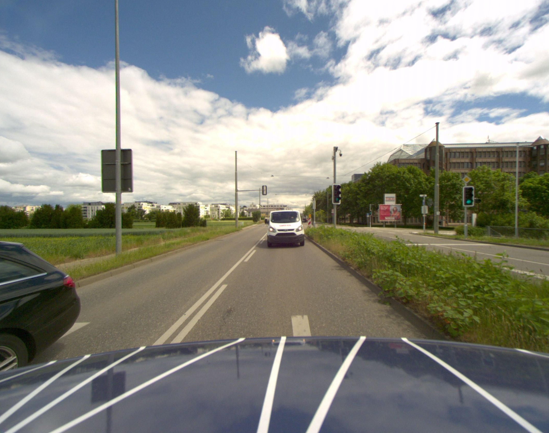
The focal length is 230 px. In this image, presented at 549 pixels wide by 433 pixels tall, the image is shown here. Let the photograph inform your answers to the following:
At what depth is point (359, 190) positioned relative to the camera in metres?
54.6

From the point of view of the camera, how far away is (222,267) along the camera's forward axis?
8057mm

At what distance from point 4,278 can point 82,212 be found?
58807mm

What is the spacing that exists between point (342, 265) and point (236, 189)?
89.2ft

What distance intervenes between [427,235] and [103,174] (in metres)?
22.1

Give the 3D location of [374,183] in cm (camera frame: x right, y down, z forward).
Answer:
(2190, -726, 5073)

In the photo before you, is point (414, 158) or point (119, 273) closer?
point (119, 273)

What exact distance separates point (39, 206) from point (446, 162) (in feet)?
316

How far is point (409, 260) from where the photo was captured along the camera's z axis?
503 centimetres

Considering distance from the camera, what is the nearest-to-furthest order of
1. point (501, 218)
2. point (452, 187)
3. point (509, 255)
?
1. point (509, 255)
2. point (501, 218)
3. point (452, 187)

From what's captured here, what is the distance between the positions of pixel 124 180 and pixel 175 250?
12.2 feet

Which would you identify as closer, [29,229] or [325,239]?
[325,239]

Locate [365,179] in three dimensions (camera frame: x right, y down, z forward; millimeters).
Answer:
(22284, -8929, 56341)

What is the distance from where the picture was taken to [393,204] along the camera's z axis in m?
44.5

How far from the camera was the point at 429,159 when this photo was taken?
64.7 m

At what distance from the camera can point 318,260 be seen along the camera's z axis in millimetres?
8742

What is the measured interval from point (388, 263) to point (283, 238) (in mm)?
7679

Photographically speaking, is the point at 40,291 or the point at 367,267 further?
the point at 367,267

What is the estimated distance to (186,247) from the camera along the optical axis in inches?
489

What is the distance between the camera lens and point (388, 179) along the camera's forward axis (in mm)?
47737

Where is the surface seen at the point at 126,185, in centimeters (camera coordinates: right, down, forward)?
(-540, -111, 889)

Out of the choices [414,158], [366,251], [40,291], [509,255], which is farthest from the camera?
[414,158]

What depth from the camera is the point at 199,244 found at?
14.0 metres
